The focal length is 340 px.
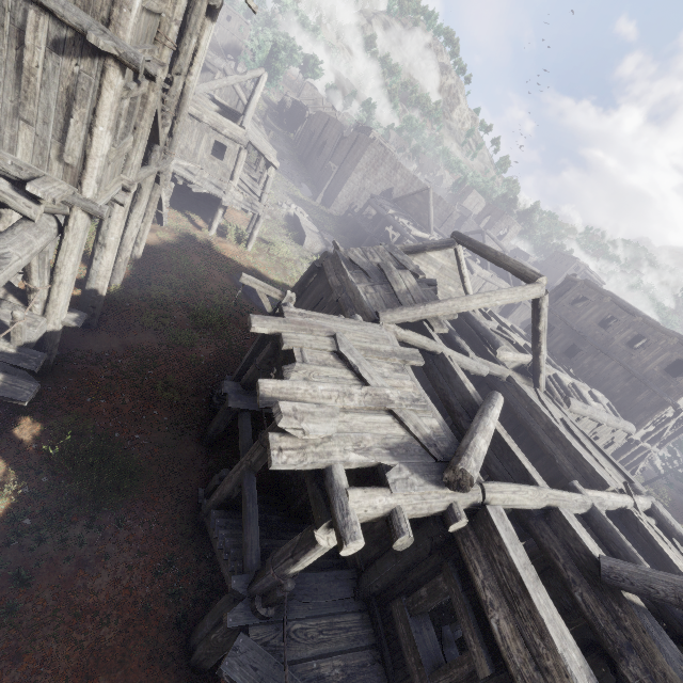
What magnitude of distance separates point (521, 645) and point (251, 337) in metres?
13.2

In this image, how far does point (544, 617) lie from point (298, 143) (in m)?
71.2

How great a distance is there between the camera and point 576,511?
24.2 feet

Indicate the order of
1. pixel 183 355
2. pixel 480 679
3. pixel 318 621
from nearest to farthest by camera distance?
1. pixel 480 679
2. pixel 318 621
3. pixel 183 355

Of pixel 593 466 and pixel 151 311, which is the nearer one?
pixel 593 466

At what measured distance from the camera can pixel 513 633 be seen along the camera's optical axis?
4445 millimetres

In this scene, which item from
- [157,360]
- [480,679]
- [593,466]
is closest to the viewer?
[480,679]

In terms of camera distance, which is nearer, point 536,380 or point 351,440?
point 351,440

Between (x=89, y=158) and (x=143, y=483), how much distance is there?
717 cm

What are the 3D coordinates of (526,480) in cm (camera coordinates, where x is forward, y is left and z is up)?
(718, -389, -293)

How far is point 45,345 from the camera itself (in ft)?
27.3

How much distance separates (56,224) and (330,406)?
7.00 meters

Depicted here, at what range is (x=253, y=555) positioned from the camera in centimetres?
593

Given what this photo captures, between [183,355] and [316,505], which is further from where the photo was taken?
[183,355]

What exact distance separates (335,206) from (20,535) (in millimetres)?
41131

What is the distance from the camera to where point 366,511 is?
453cm

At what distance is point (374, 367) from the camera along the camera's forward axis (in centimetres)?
711

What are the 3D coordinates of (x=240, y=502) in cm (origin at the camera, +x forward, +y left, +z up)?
(897, 265, -422)

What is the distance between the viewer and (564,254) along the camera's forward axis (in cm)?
6488

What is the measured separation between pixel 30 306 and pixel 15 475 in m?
3.50

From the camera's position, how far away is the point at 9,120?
6090 mm

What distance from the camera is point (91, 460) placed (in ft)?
24.8

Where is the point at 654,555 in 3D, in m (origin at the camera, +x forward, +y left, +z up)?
(8.15, -7.47, -5.11)
